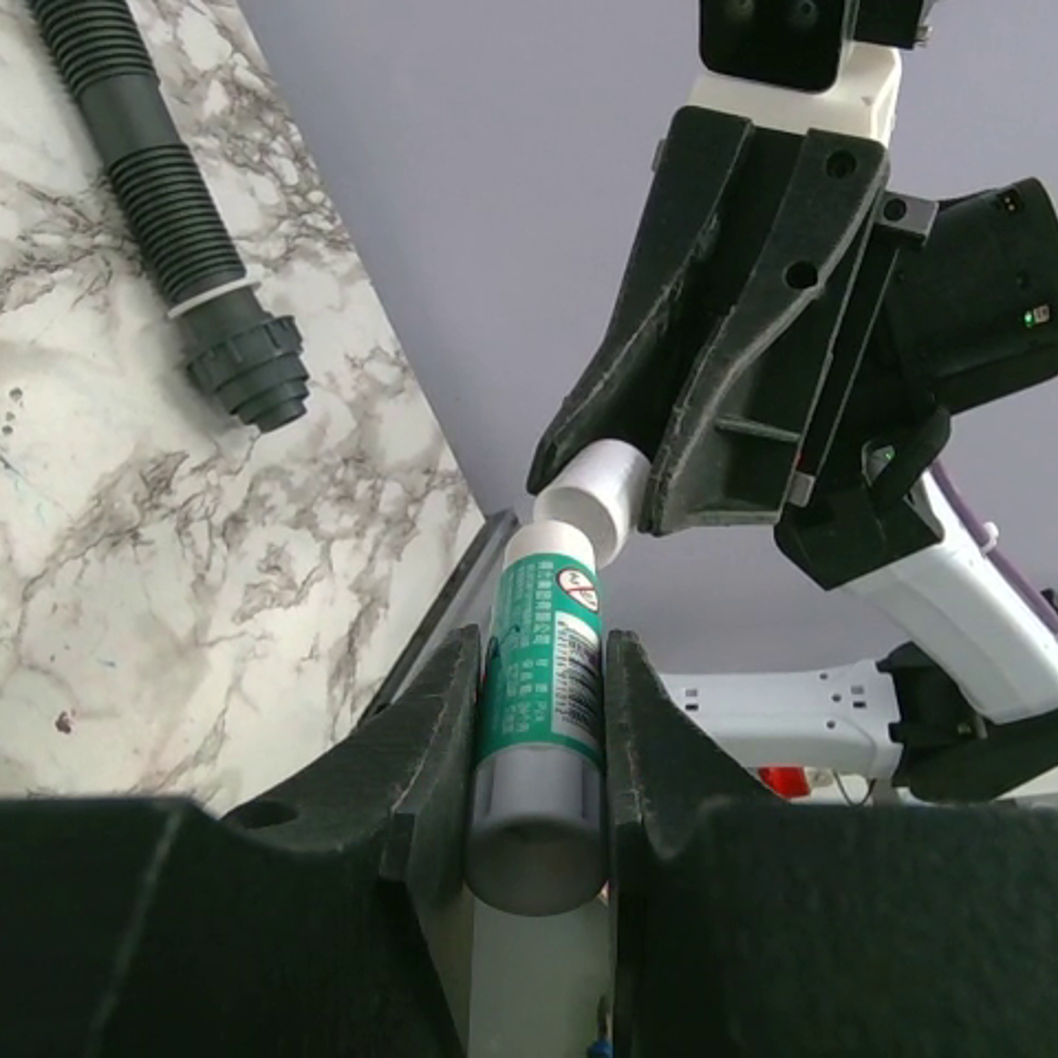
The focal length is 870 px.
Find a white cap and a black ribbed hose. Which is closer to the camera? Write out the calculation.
White cap: at (596, 494), depth: about 17.0 cm
Black ribbed hose: at (243, 362), depth: about 48.4 cm
Compare the depths: 17.0 < 48.4
Closer: white cap
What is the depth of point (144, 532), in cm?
45.6
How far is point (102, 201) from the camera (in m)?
0.482
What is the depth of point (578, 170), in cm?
69.0
